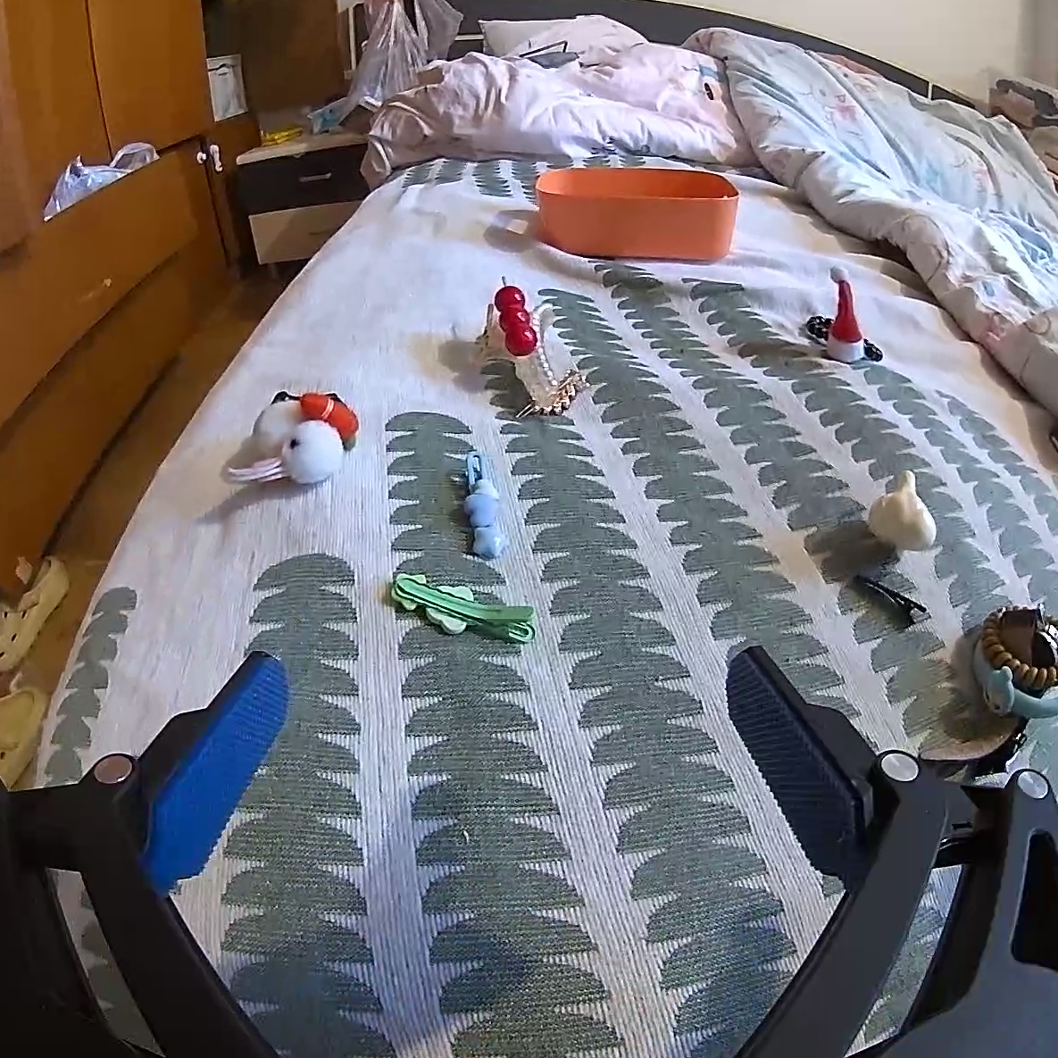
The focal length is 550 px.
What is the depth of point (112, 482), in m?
0.914
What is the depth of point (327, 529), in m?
0.241
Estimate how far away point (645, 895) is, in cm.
13.1
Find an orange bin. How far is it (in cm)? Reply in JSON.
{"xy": [629, 212], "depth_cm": 44.1}
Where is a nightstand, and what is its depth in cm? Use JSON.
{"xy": [297, 193], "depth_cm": 132.1}
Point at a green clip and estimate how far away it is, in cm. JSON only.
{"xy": [451, 608], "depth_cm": 21.1}
